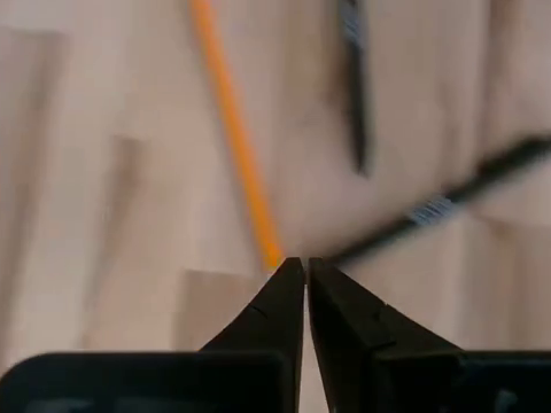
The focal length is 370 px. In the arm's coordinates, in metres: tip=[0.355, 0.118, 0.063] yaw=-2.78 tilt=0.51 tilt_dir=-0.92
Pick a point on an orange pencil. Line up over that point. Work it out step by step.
Orange pencil: at (263, 225)
Where the gripper would land: (319, 266)
Gap right in the picture ≈ -0.026 m
Gap up in the picture ≈ 0.018 m
Picture right, in the arm's axes = (cos(yaw), sin(yaw)) = (cos(-2.78), sin(-2.78)) = (-0.935, -0.354)
Picture up, in the arm's axes = (-sin(yaw), cos(yaw)) = (0.354, -0.935)
Move = gap right × picture right + gap up × picture up = -0.026 × (-0.935, -0.354) + 0.018 × (0.354, -0.935) = (0.031, -0.008) m
Target = tip + move = (0.355, 0.118) + (0.031, -0.008) = (0.386, 0.110) m
Length of the move = √(0.031² + (-0.008)²) = 0.032 m
Lined up to begin with (within 0.02 m)? 0.032 ≥ 0.02, so no
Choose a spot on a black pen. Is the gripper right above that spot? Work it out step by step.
Black pen: at (534, 149)
Where the gripper would land: (319, 266)
Gap right in the picture ≈ 0.095 m
Gap up in the picture ≈ 0.052 m
Picture right, in the arm's axes = (cos(yaw), sin(yaw)) = (cos(-2.78), sin(-2.78)) = (-0.935, -0.354)
Picture up, in the arm's axes = (-sin(yaw), cos(yaw)) = (0.354, -0.935)
Move = gap right × picture right + gap up × picture up = 0.095 × (-0.935, -0.354) + 0.052 × (0.354, -0.935) = (-0.070, -0.082) m
Target = tip + move = (0.355, 0.118) + (-0.070, -0.082) = (0.285, 0.036) m
Length of the move = √((-0.070)² + (-0.082)²) = 0.108 m
Lined up (within 0.02 m)? 0.108 ≥ 0.02, so no
